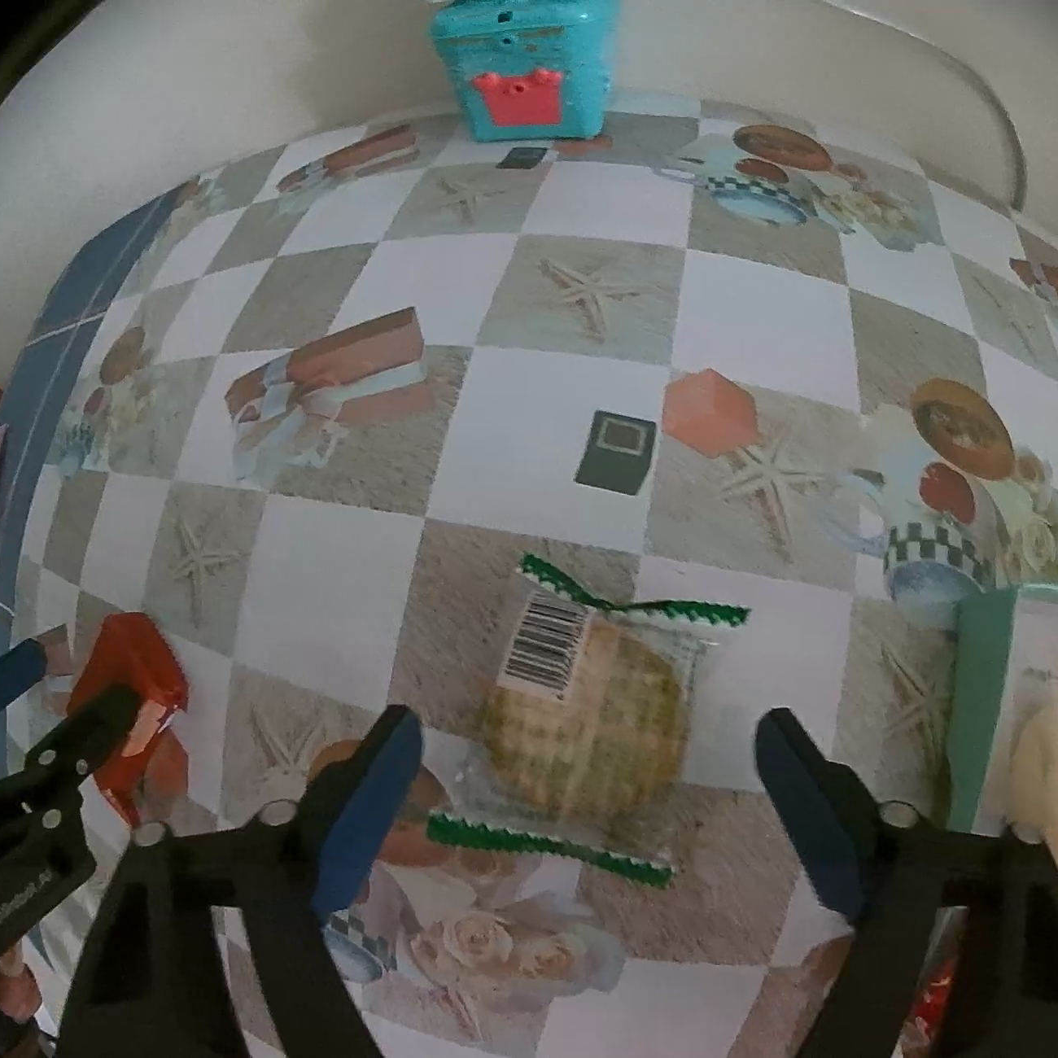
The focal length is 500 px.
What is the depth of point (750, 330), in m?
0.151
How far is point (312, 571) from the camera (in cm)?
14.6
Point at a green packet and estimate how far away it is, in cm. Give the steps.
Position in the image: (574, 762)
Edge pixels: (486, 694), (685, 752)
Apparent span = √((685 − 486)² + (752 − 694)²) = 207 px
True span ≈ 5.0 cm
Distance from the camera = focal length × true span / apparent span = 500 × 5.0 / 207 = 12.1 cm
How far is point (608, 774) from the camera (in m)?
0.111
